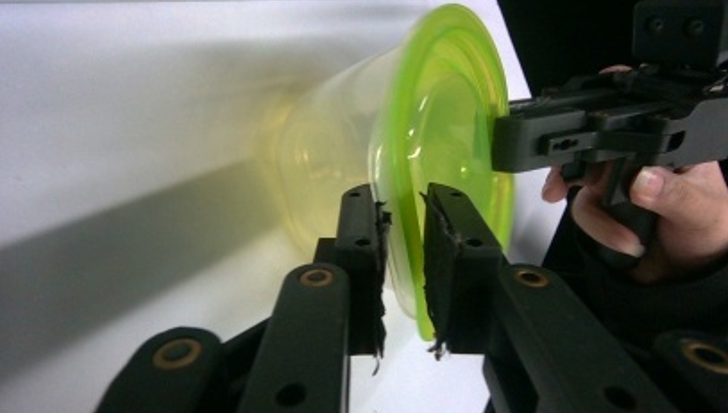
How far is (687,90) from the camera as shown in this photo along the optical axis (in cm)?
17.0

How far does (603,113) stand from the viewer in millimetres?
161

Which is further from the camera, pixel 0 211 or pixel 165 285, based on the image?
pixel 165 285

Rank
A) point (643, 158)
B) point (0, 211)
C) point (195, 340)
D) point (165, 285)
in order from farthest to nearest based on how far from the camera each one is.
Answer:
point (643, 158)
point (165, 285)
point (0, 211)
point (195, 340)

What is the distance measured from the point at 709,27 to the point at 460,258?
0.633 feet

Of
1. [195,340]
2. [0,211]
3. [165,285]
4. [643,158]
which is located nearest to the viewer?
[195,340]

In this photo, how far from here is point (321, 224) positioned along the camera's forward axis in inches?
6.42

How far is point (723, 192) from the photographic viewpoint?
0.208 m

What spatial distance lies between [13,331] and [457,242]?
4.04 inches

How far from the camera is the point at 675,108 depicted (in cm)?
15.9

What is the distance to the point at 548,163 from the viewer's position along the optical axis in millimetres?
168

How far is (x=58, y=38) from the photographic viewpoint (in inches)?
4.29

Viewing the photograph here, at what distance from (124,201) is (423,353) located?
0.154m

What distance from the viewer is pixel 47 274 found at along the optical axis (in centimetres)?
9.6

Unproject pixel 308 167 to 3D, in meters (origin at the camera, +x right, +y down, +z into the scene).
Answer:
(-0.023, -0.016, 0.161)

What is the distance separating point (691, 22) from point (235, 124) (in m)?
0.211

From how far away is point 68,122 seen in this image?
0.349 ft

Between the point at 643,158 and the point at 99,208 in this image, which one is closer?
the point at 99,208

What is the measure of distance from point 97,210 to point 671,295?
298mm

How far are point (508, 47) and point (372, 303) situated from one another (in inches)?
16.97

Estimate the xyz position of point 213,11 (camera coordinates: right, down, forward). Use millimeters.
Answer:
(-58, -76, 150)

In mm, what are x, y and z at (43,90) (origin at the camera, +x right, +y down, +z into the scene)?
(-86, -31, 104)
